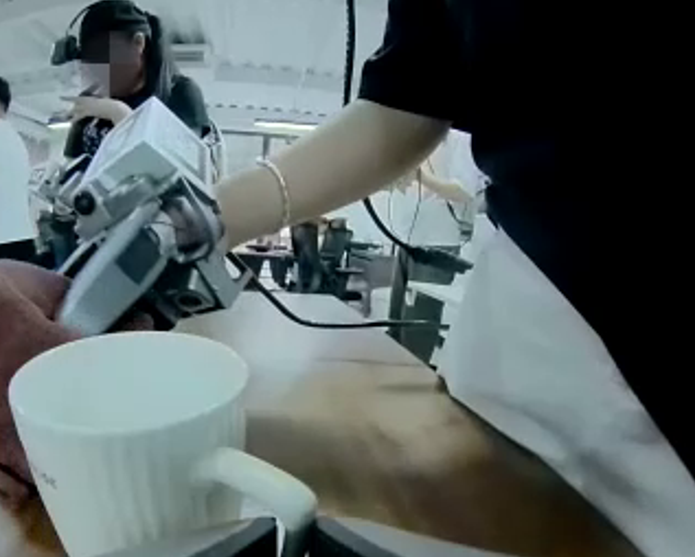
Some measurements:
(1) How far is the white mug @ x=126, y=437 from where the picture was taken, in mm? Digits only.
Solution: 78
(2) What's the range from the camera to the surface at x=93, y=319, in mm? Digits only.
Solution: 129
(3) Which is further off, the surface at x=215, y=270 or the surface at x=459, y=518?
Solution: surface at x=215, y=270
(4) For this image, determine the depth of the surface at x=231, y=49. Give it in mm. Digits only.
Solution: 3483
